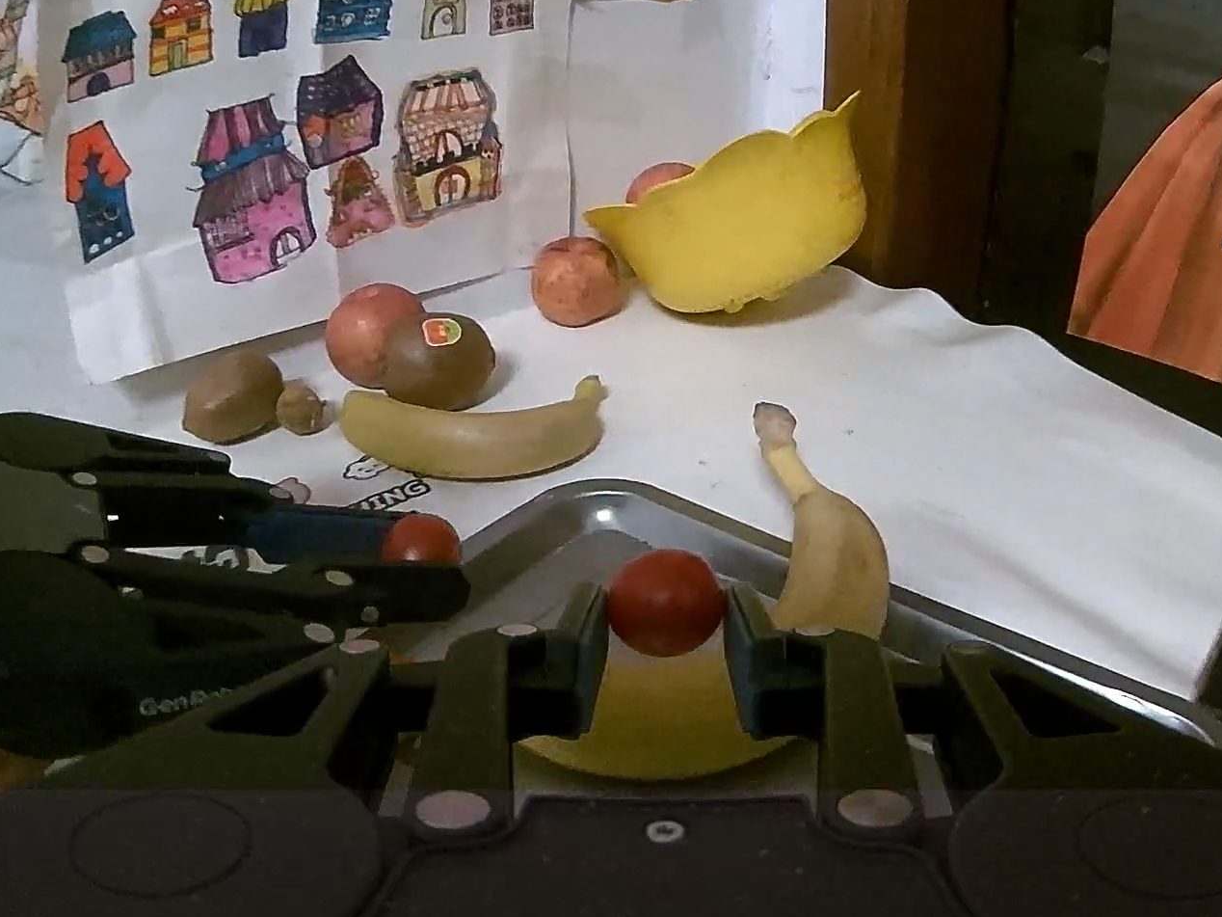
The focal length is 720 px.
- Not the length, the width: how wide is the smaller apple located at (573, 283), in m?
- That'd be about 0.063 m.
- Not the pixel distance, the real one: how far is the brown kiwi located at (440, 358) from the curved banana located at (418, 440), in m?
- About 0.061 m.
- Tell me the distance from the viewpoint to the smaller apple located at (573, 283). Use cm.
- Depth: 47.9 cm.
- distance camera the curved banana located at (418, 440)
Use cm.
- Roughly 33.6 cm from the viewpoint.
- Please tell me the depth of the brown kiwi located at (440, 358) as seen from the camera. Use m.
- It's 0.378 m away.
